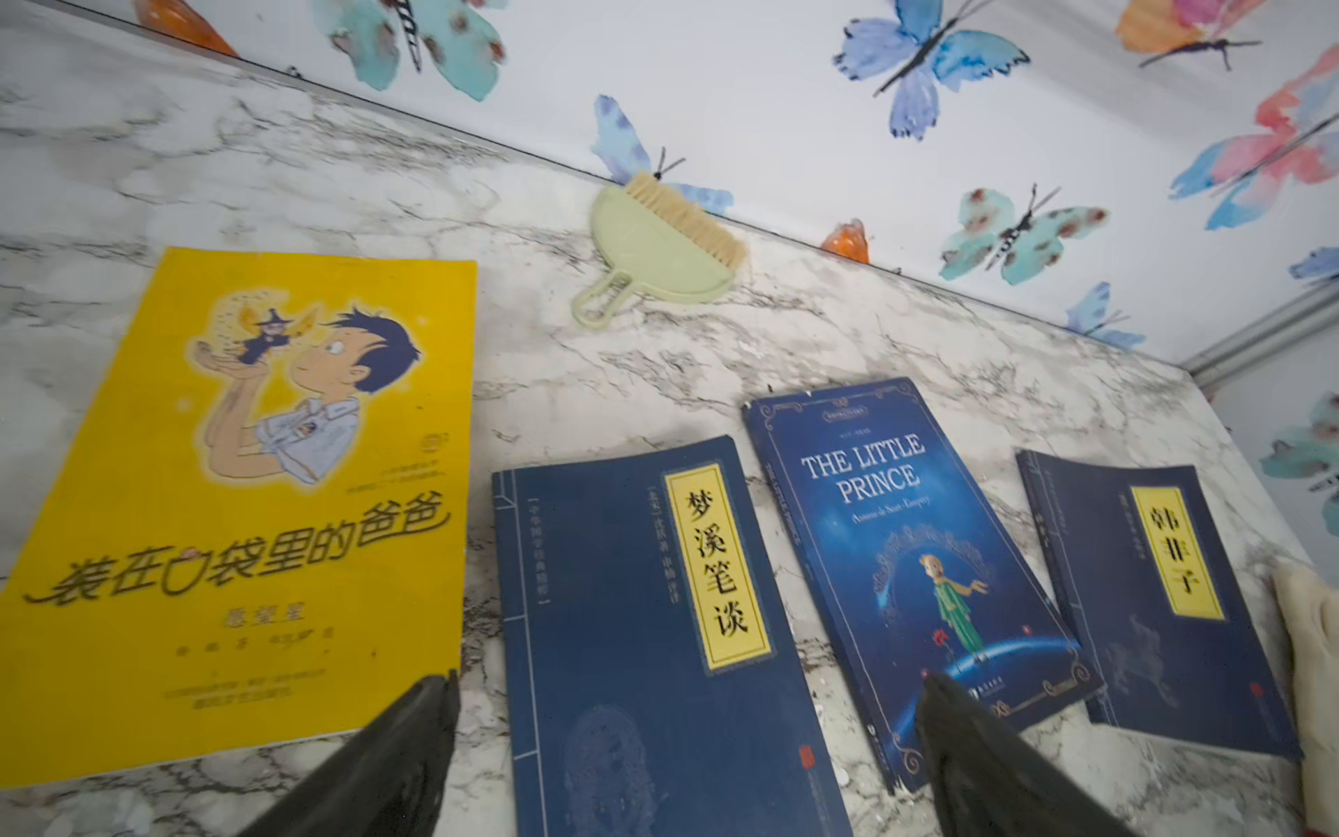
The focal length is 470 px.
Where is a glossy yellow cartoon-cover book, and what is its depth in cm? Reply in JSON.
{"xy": [240, 508], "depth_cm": 18.1}
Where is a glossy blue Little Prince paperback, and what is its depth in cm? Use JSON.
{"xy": [913, 550], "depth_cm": 28.4}
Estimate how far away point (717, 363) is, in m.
0.329
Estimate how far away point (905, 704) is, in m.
0.238
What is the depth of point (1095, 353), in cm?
53.3
